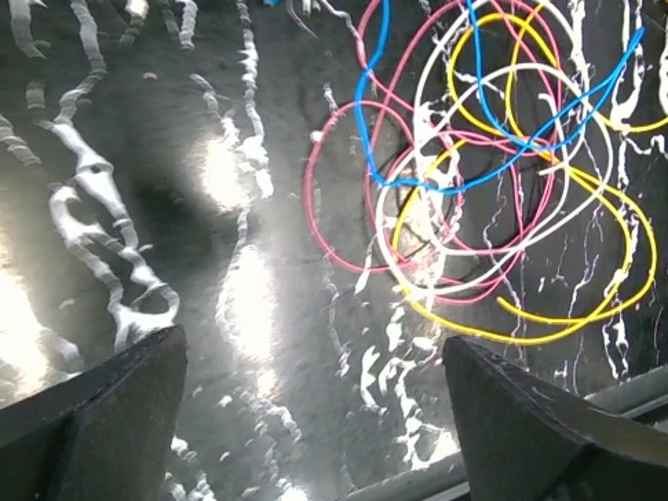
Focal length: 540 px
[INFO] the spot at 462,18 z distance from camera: 25.9 centimetres
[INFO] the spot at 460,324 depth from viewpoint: 30.1 centimetres
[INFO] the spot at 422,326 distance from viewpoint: 29.1 centimetres
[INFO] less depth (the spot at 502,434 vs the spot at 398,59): the spot at 502,434
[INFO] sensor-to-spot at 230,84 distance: 23.2 centimetres
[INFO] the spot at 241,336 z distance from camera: 25.4 centimetres
